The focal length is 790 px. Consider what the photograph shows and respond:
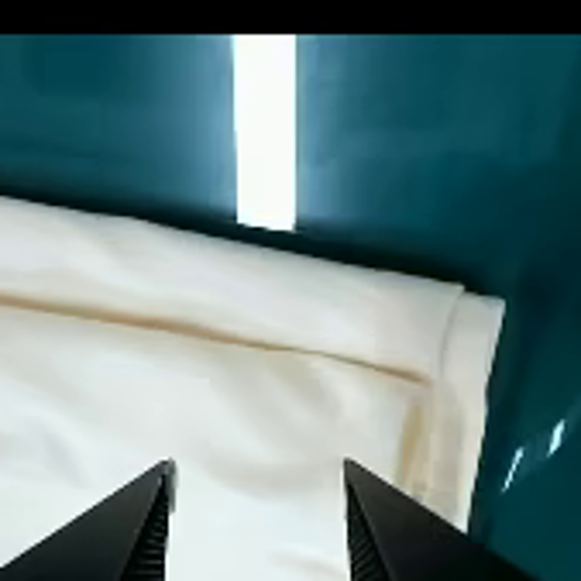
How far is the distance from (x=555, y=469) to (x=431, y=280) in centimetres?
6.7

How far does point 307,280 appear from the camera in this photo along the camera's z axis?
0.227m

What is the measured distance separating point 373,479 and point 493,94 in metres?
0.101

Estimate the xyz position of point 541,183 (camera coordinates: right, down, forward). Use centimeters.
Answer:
(6.1, -2.6, 20.4)

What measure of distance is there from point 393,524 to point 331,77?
12.1 cm

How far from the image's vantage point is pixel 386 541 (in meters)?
0.126

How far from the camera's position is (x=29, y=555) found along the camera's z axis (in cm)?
11.5

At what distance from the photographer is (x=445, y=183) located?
0.691 ft

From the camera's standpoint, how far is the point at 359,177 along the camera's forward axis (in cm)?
21.6

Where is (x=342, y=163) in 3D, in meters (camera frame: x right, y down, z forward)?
(0.013, -0.034, 0.216)

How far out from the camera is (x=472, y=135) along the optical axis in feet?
0.671

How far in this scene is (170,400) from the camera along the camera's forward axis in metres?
0.251

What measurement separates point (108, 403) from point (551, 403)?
13.8 centimetres

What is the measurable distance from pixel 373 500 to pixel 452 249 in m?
0.093

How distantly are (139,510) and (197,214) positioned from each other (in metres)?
0.115

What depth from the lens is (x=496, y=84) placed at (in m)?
0.199

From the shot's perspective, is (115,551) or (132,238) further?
(132,238)

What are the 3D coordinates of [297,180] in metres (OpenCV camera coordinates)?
(0.002, -0.030, 0.221)

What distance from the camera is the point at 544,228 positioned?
0.208m

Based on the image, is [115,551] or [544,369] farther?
[544,369]
